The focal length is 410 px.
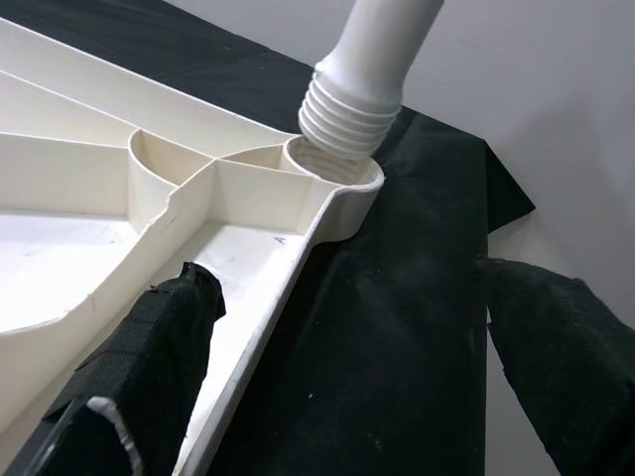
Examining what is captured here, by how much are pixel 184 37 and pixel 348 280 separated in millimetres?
409

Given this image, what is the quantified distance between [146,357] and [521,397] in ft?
0.241

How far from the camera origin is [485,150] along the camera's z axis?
48.0 cm

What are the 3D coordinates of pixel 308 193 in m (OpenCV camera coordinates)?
(-0.006, -0.024, 0.222)

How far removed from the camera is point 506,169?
475 millimetres

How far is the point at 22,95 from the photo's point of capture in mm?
214

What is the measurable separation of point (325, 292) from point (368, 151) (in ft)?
0.298

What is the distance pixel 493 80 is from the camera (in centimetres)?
45.3

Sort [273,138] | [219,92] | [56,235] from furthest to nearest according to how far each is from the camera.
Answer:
[219,92], [273,138], [56,235]

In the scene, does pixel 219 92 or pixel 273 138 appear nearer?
pixel 273 138

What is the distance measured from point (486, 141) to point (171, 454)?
0.492 m

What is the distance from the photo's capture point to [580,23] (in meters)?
0.404

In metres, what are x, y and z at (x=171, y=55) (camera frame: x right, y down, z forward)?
(-0.153, -0.190, 0.420)

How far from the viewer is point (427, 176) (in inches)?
14.54

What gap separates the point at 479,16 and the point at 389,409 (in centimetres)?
43.1

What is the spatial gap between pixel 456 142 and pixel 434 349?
0.321m

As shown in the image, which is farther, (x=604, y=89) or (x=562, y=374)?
(x=604, y=89)

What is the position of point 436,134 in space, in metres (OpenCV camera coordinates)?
(0.132, -0.117, 0.458)

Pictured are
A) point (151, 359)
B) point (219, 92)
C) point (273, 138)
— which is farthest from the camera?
point (219, 92)

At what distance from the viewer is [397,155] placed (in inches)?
15.15

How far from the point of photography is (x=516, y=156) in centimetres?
47.6

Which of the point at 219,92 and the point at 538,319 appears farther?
the point at 219,92

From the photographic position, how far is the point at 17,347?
0.343 ft
